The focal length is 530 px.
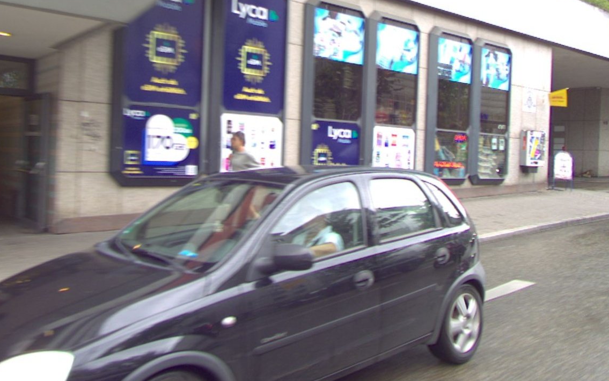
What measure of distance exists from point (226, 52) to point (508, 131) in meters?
9.38

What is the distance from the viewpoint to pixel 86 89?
8.26 meters

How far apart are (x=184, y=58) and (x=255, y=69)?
152 centimetres

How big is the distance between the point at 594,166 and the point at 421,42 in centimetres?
1838

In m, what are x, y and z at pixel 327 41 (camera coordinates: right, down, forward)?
(0.46, -3.02, 11.18)

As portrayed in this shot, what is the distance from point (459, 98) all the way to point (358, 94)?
402 centimetres

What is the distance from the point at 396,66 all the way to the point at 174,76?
5721 millimetres

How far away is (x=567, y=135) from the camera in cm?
2836

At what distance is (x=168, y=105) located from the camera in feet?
29.5

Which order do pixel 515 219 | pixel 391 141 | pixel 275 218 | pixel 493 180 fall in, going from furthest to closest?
1. pixel 493 180
2. pixel 391 141
3. pixel 515 219
4. pixel 275 218

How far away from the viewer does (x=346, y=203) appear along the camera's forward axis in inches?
151

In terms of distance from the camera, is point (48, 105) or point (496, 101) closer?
point (48, 105)

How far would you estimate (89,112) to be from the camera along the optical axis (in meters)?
8.34

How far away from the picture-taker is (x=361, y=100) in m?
12.0

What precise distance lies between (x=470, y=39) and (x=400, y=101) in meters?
2.78

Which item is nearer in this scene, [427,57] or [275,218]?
[275,218]

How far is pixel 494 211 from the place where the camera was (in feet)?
41.2

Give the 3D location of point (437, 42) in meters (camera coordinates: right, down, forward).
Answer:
(3.31, -3.57, 13.48)

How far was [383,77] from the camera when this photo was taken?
546 inches

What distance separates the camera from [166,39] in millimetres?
8924

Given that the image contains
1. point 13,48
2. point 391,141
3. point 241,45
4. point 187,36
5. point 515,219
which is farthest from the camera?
point 391,141

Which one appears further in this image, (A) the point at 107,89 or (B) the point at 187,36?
(B) the point at 187,36

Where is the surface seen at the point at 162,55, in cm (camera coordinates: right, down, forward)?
(-246, -224, 892)
